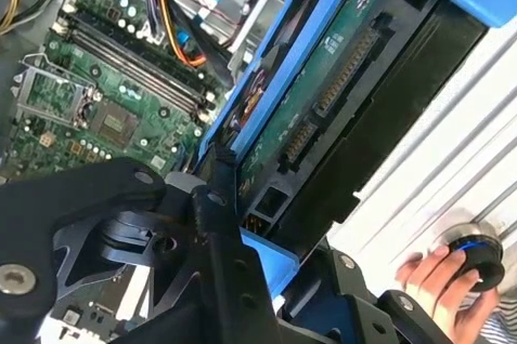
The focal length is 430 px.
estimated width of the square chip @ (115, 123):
0.040 metres
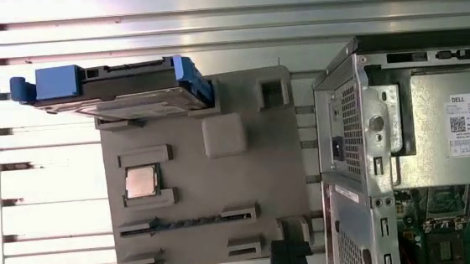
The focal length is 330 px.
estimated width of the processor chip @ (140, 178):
0.033 metres
